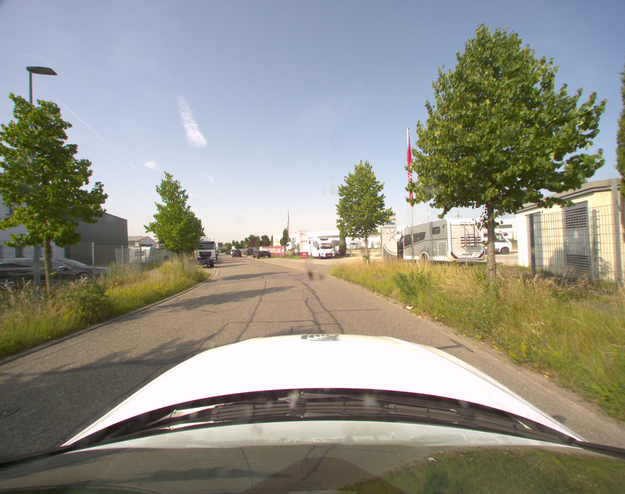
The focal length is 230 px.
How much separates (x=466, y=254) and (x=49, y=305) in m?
16.7

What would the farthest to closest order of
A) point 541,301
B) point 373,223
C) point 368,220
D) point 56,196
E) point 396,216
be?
point 396,216, point 373,223, point 368,220, point 56,196, point 541,301

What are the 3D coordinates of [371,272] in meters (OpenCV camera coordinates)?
(2.24, 1.09, 9.49)

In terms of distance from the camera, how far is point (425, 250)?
602 inches

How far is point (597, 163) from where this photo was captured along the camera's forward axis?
3539 mm

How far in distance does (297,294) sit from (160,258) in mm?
31510

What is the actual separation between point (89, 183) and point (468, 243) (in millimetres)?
15931

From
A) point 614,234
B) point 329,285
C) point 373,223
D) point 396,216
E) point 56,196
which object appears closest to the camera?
point 56,196

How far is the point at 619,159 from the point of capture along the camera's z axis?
511cm

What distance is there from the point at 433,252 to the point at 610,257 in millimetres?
8272

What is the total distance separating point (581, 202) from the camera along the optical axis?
672cm

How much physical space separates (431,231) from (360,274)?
7.77 m

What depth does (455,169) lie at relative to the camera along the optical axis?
13.2 ft

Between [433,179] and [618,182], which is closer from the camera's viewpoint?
[433,179]

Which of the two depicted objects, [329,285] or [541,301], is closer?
[541,301]

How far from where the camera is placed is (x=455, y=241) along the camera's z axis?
1310 centimetres

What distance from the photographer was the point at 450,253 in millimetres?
12997

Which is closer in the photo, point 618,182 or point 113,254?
point 618,182

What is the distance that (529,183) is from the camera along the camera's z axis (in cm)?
459

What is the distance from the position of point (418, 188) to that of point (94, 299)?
8.11 m

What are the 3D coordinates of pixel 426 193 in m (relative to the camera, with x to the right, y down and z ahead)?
(2.22, -1.05, 4.76)

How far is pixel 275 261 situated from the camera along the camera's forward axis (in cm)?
3142

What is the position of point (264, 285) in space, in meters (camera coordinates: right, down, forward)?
(-2.30, 1.73, 10.21)
